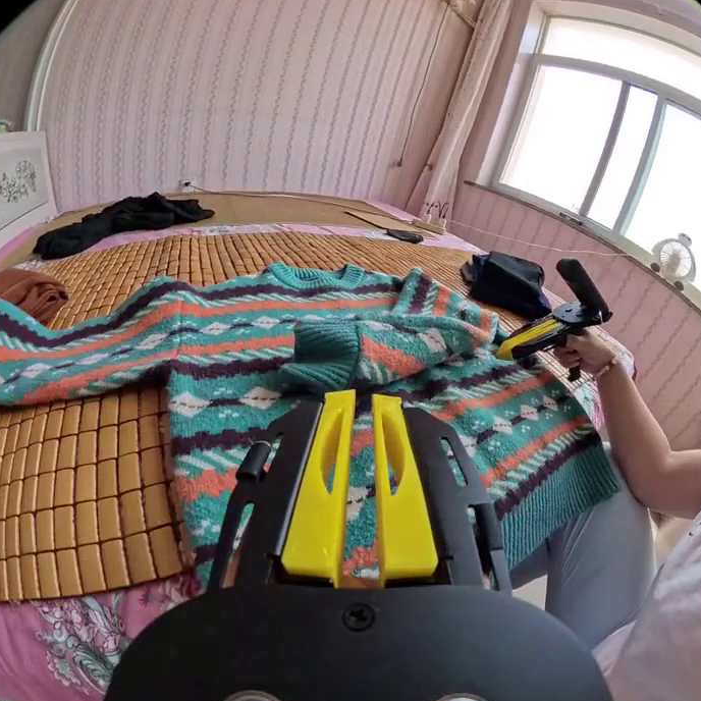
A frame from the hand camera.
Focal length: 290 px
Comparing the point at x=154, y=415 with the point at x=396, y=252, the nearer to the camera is the point at x=154, y=415.
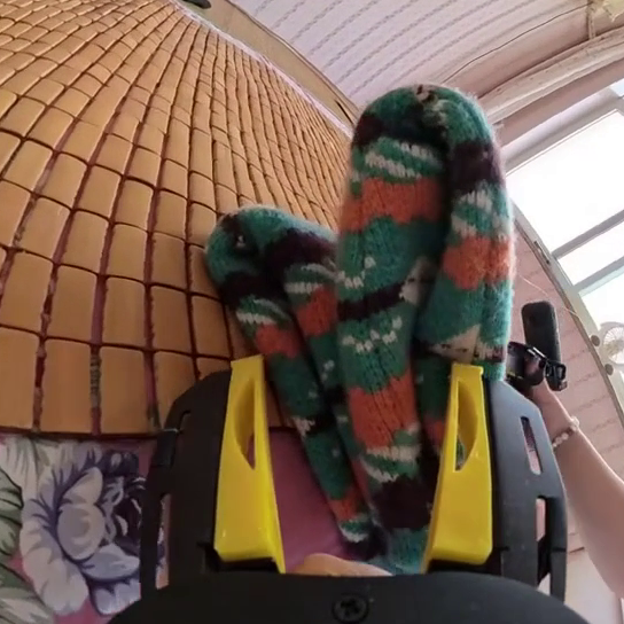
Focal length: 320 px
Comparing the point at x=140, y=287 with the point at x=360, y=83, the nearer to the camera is the point at x=140, y=287.
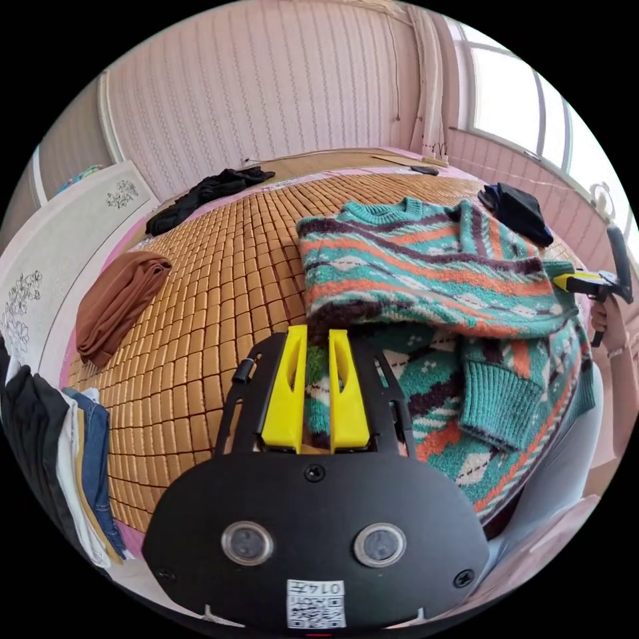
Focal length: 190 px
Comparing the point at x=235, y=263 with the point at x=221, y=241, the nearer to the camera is the point at x=235, y=263.
